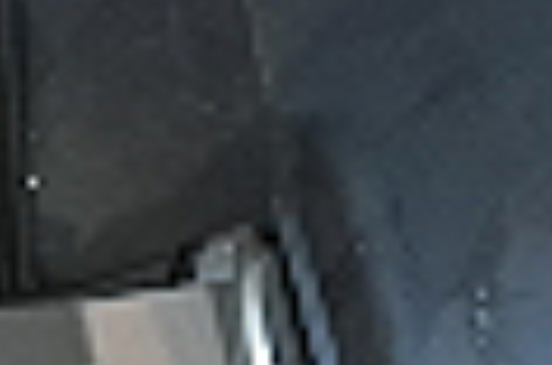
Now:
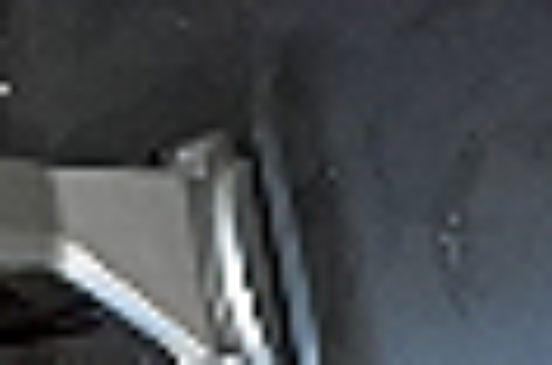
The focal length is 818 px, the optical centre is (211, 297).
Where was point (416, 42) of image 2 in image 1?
[432, 118]
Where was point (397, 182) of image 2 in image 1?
[424, 259]
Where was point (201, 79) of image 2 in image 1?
[223, 162]
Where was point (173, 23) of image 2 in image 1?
[192, 108]
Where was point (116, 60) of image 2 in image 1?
[140, 148]
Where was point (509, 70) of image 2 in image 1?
[528, 141]
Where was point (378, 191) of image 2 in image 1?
[406, 269]
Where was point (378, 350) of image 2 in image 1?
out of view
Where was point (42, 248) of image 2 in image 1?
out of view
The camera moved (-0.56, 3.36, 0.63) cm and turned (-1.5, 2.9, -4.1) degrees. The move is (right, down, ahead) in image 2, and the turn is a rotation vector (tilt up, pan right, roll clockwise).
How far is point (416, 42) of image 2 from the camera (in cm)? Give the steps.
In image 1: (432, 118)
Lens distortion: small
With the camera's turn undone = (432, 118) rotated by (1.5, -2.9, 4.1) degrees = (402, 113)
Parallax in y = 113 − 42 = 71 px
Pixels from centre = 113 − 297 = -184 px
Depth = (focal length × move down − pixels from centre × move ahead) ÷ parallax = (818 × 3.36 − (-184) × 0.63) ÷ 71 = (2748.48 − (-115.92)) ÷ 71 = 2864.4 ÷ 71 = 40.3 cm
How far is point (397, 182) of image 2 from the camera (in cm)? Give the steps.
In image 1: (424, 259)
Lens distortion: small
With the camera's turn undone = (424, 259) rotated by (1.5, -2.9, 4.1) degrees = (384, 252)
Parallax in y = 252 − 182 = 70 px
Pixels from centre = 252 − 297 = -45 px
Depth = (focal length × move down − pixels from centre × move ahead) ÷ parallax = (818 × 3.36 − (-45) × 0.63) ÷ 70 = (2748.48 − (-28.35)) ÷ 70 = 2776.83 ÷ 70 = 39.7 cm
